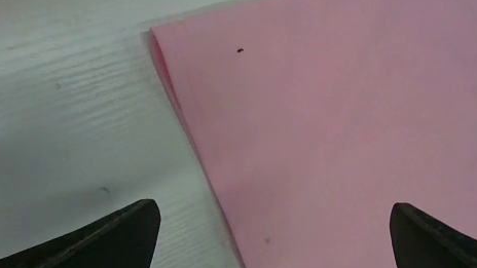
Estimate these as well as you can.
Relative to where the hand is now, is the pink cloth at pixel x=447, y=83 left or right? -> right
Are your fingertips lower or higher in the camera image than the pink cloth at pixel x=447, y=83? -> lower
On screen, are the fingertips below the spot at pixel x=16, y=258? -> no
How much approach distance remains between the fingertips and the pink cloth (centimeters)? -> 18.5
